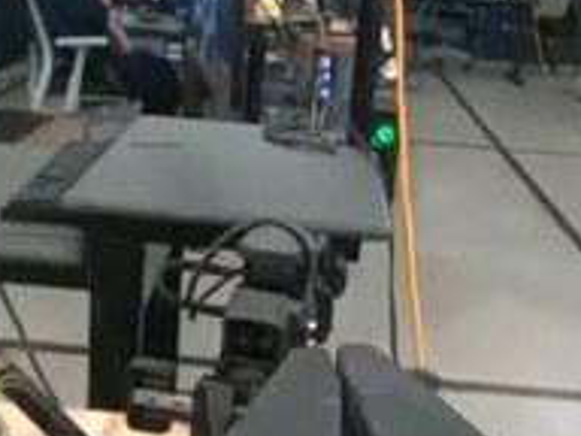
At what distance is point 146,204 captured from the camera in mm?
1335

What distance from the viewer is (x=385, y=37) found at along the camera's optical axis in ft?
6.218

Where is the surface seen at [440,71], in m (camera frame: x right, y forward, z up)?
(1.028, 6.866, 1.019)

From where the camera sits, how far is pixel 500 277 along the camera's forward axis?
4.156m

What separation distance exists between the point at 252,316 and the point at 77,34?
4.087 meters

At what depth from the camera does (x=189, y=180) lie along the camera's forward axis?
1471 millimetres

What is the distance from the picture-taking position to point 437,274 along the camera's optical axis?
4147 millimetres

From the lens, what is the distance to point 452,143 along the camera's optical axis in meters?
6.416

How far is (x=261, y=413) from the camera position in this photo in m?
0.083

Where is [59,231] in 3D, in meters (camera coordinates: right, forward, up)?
(-0.341, 1.422, -0.020)

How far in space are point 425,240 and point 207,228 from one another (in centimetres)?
335.5

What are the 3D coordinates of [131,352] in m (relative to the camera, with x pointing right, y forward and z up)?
(-0.229, 1.391, -0.193)

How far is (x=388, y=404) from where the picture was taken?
0.088 m

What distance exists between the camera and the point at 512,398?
3.140 meters

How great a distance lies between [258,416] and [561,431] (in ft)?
9.970
